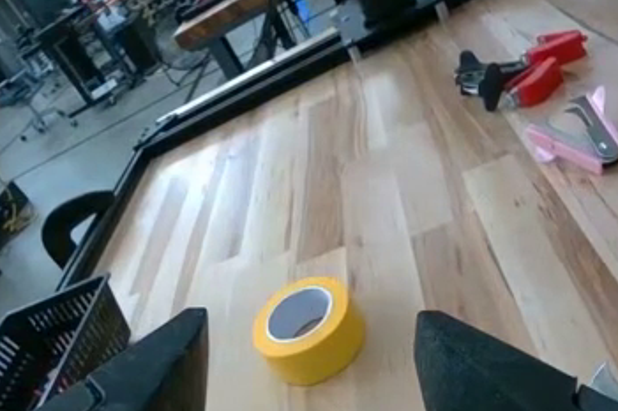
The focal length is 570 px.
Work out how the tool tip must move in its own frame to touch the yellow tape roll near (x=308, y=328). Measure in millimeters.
10 right, then 96 down, then 187 forward
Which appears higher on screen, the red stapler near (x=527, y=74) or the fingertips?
The red stapler near (x=527, y=74).
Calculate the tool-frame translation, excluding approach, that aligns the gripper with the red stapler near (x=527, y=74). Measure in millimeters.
177 right, then 32 up
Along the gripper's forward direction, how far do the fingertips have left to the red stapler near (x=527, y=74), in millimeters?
343
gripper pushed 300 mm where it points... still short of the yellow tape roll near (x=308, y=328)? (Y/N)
N.
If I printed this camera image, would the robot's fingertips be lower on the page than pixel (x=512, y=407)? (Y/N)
N.
